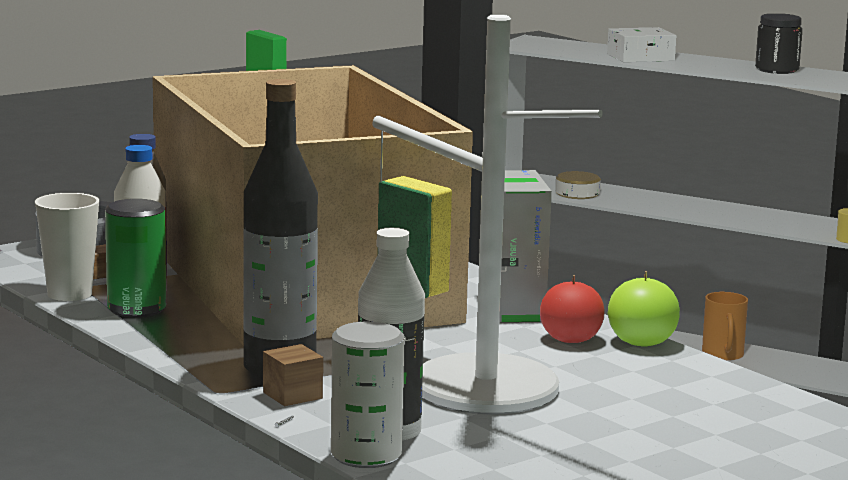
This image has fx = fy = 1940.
As far as I can tell, the bottle at pixel [279, 238] is one hundred ninety-five centimetres from the camera.
From where the picture was taken, the sponge at pixel [424, 227] is about two hundred centimetres away.
Relative to the camera, pixel [666, 264] sits at a depth of five hundred fifteen centimetres.
The z-distance from the camera to the can at pixel [367, 394] is one hundred seventy-five centimetres.
The straight-line distance between the sponge at pixel [424, 227] and the box at pixel [524, 246] is twenty centimetres.
The depth of pixel [322, 245] is two hundred eight centimetres.
From where the picture was taken, the box at pixel [524, 246] is about two hundred sixteen centimetres away.
Given pixel [216, 241] and pixel [355, 338], the farther one from the lens is pixel [216, 241].
